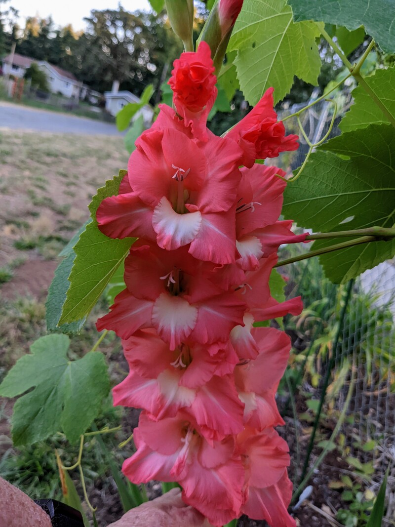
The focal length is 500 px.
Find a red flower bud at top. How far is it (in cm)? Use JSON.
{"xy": [194, 88], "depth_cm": 36.7}
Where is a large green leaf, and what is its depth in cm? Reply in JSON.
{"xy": [94, 261], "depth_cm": 37.7}
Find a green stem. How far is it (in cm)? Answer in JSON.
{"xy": [327, 250], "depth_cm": 43.5}
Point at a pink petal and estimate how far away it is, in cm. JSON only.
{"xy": [220, 175], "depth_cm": 35.7}
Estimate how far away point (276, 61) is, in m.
0.602
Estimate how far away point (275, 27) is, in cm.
58.3
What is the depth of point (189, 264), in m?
0.386
